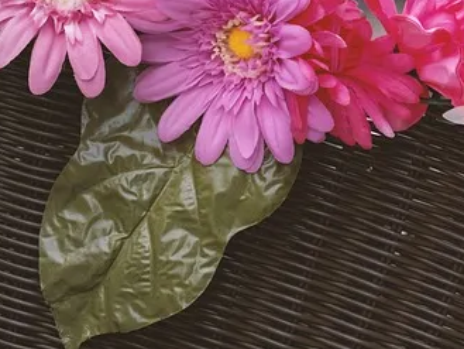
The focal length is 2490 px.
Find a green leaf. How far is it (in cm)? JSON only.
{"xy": [140, 221], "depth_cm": 108.5}
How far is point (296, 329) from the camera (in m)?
1.109
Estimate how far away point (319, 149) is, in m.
1.088
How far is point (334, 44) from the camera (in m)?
1.046
